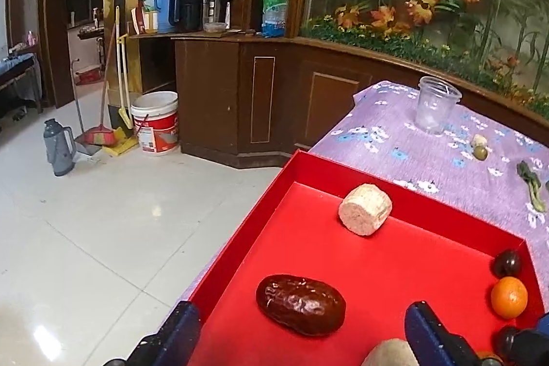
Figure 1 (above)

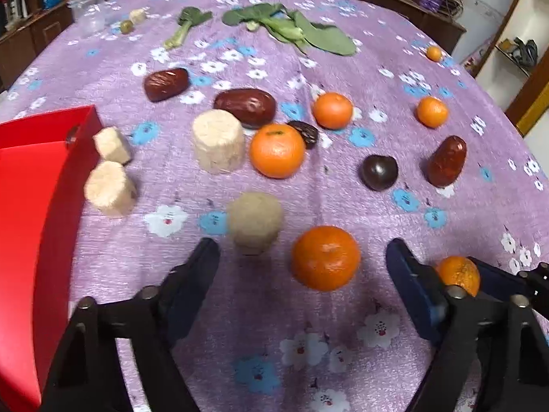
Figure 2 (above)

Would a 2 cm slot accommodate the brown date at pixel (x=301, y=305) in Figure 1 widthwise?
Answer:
No
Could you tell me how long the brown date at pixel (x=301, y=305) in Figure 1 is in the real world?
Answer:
5.1 cm
